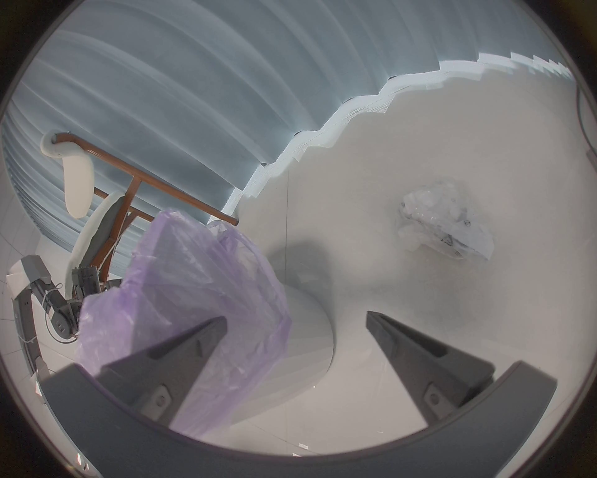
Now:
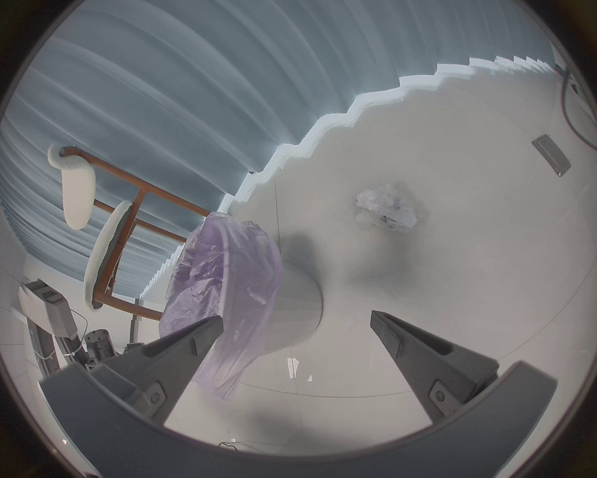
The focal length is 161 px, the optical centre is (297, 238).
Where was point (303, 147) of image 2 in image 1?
[325, 134]
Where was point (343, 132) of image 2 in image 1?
[375, 117]
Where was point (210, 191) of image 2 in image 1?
[217, 183]
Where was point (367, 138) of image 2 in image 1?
[406, 124]
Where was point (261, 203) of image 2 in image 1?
[270, 200]
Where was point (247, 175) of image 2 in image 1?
[258, 166]
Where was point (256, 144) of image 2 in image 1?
[268, 131]
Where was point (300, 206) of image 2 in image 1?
[317, 207]
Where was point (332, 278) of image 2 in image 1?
[353, 316]
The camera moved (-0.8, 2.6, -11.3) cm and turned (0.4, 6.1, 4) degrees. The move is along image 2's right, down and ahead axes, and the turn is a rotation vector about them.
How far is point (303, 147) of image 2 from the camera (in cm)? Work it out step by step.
Match in image 1: (325, 134)
Lens distortion: too large to triangulate
Depth ≈ 60.3 cm
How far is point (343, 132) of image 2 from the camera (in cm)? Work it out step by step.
Match in image 1: (375, 117)
Lens distortion: too large to triangulate
Depth ≈ 49.8 cm
